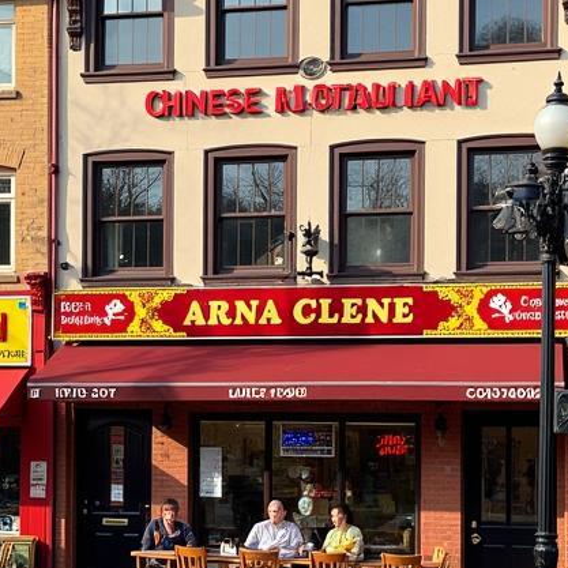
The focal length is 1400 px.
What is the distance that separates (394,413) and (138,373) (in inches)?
132

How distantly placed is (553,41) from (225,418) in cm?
654

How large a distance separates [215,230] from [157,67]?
7.86ft

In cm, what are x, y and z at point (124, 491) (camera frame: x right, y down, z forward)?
(-218, 282, 1923)

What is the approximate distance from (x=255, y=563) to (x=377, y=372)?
274 centimetres

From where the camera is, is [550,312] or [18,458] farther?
[18,458]

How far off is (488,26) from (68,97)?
227 inches

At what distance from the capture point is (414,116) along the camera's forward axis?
60.3 ft

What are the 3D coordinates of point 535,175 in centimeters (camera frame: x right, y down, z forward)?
(256, -112, 1450)

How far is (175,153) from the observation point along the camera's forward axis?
1892 centimetres

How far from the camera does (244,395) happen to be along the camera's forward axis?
57.1 feet

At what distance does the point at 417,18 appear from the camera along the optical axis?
18377 millimetres

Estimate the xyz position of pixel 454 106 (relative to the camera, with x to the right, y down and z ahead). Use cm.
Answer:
(220, -230, 1827)

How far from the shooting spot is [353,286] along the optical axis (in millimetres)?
18407

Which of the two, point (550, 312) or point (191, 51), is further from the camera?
point (191, 51)

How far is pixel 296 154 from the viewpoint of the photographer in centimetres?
1863

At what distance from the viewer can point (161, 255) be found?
19.1 meters

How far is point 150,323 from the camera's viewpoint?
18811mm

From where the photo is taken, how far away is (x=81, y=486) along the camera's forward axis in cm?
1934

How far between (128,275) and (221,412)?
2.22 metres
